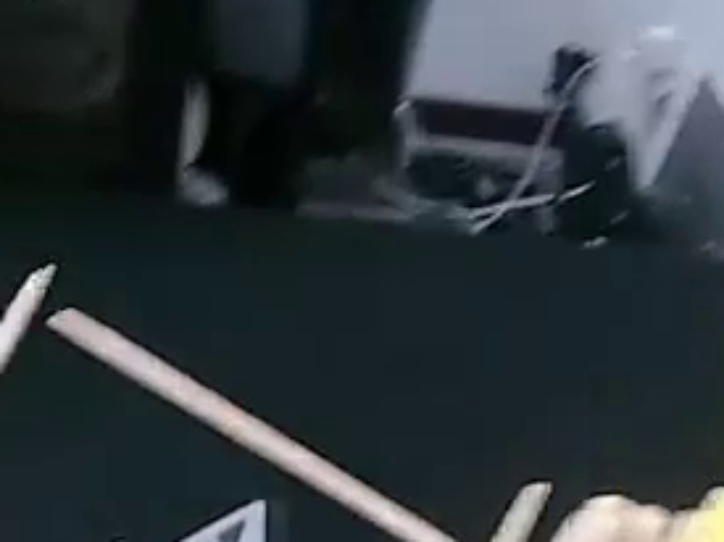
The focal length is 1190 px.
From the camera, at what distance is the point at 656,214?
1.509 m

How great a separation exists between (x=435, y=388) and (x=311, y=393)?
4.7 centimetres

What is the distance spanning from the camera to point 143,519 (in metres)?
0.371

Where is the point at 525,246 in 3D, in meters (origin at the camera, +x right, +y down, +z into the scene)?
(0.070, -0.011, 0.511)

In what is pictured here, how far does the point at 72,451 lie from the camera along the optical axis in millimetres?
386

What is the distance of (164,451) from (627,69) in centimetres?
133.5

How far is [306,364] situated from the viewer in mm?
436

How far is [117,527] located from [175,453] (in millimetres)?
35

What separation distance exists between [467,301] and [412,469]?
0.305ft

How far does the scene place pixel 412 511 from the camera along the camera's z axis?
39.6 centimetres

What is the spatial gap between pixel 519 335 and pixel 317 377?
0.288ft

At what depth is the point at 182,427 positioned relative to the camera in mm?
402

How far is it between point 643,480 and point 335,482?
0.114 meters

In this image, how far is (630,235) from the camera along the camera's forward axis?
1.487 metres

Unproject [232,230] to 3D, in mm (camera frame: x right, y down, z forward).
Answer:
(-52, -16, 481)

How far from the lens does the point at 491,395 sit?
44.4 cm

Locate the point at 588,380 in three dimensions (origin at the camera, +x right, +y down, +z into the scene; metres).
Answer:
(0.087, 0.042, 0.459)

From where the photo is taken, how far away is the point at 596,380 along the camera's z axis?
1.511 ft
